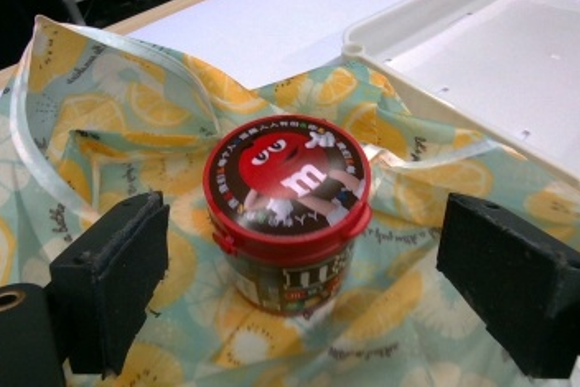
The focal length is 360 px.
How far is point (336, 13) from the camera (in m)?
0.358
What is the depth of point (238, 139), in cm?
14.9
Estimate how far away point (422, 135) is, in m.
0.198
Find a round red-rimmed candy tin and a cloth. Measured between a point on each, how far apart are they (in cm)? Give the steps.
Round red-rimmed candy tin: at (287, 172), depth ≈ 13.5 cm
Cloth: at (117, 111), depth ≈ 22.6 cm
Difference in the image plane ≈ 11.2 cm
Depth difference = 22.6 - 13.5 = 9.1 cm
Distance = √(difference in the image plane² + depth difference²) = √(11.2² + 9.1²) = 14.4 cm
